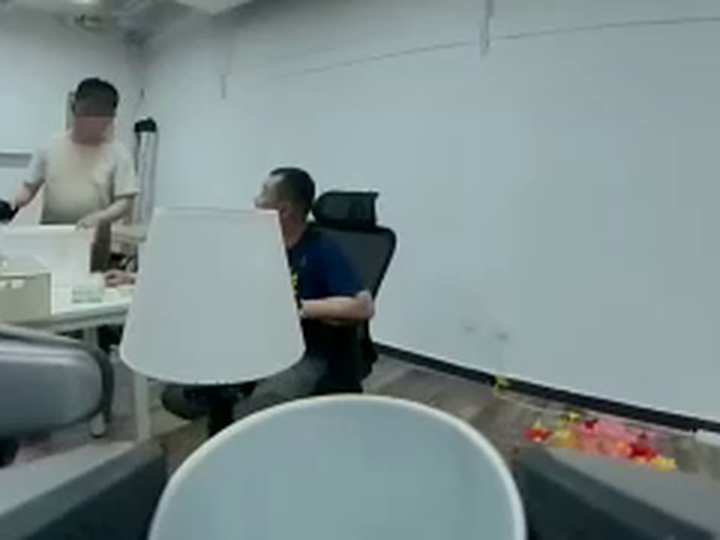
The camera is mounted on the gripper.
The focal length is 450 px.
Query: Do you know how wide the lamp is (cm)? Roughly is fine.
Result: 17
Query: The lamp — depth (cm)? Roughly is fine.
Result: 44
